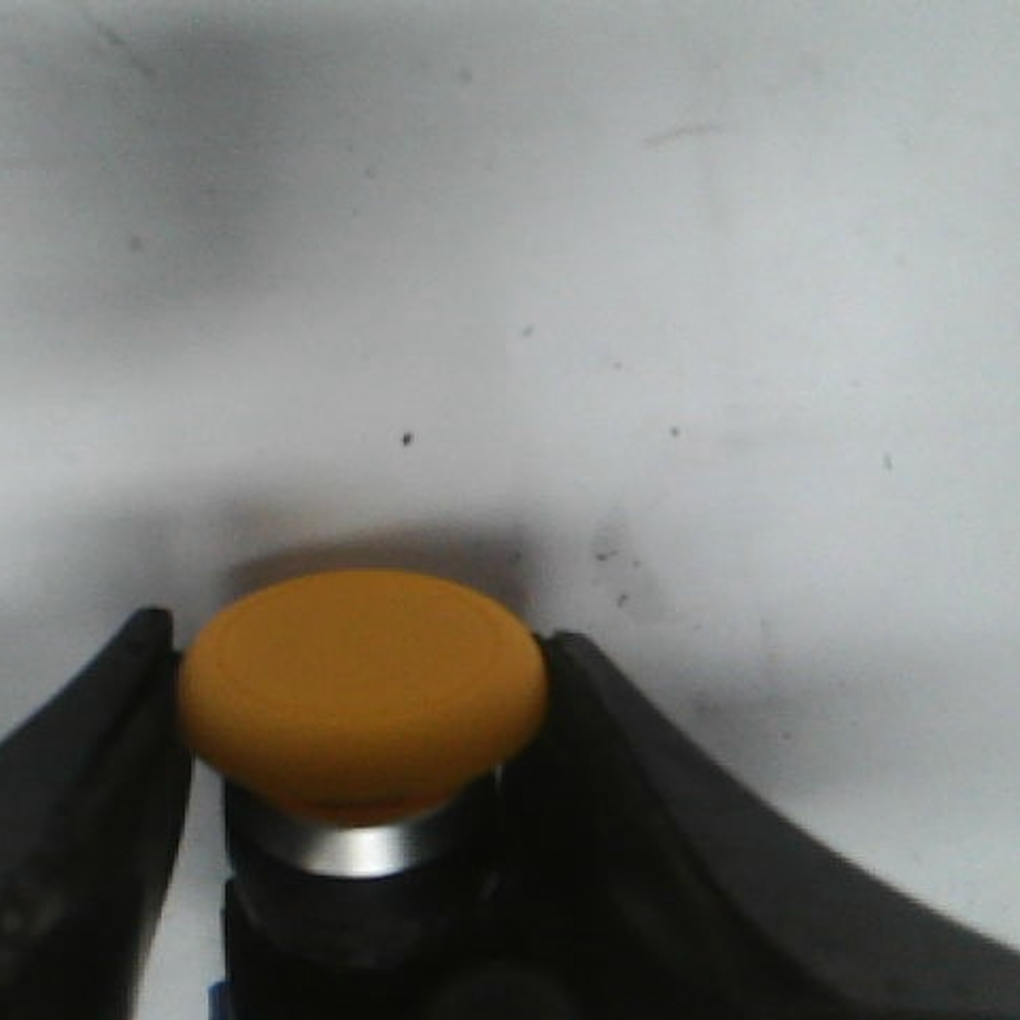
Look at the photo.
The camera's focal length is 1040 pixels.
The button is approximately 0.037m in width.
The distance between the lens and the button is 0.101m.
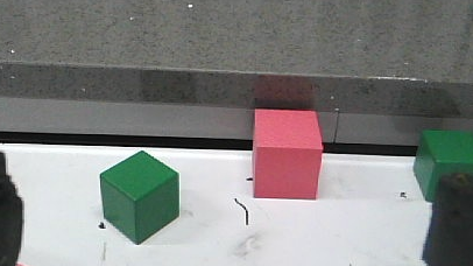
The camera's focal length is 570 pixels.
The pink cube at x=287, y=145 is approximately 0.060m in width.
The distance between the lens and the pink cube at x=287, y=145 is 0.505m.
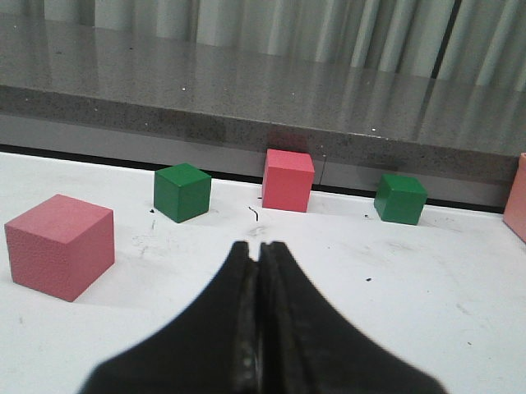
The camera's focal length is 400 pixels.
The large pink cube at x=61, y=246 is approximately 0.093m in width.
The distance between the lens and the large pink cube at x=61, y=246 is 0.316m.
